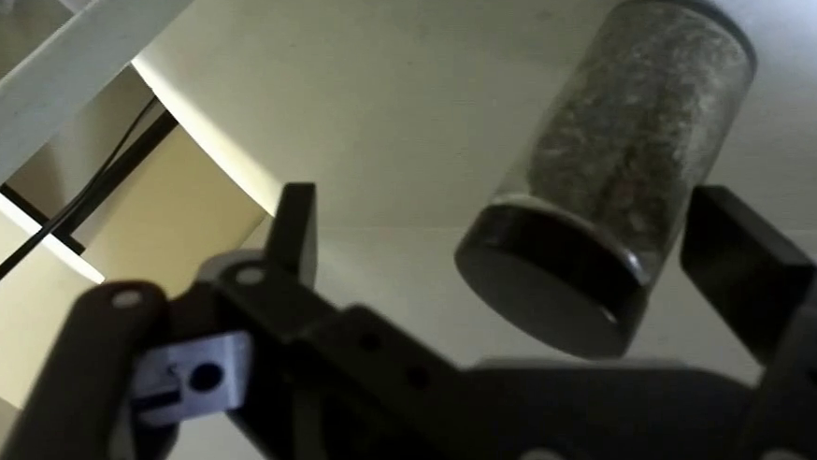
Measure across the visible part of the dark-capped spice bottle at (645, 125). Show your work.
True span ~ 10.1 cm
Endpoints: (522, 330), (715, 9)
Span in the image = sqrt((715 - 522)**2 + (330 - 9)**2) = 375 px
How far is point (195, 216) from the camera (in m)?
2.55
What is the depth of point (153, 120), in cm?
246.4
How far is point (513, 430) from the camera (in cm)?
7.3
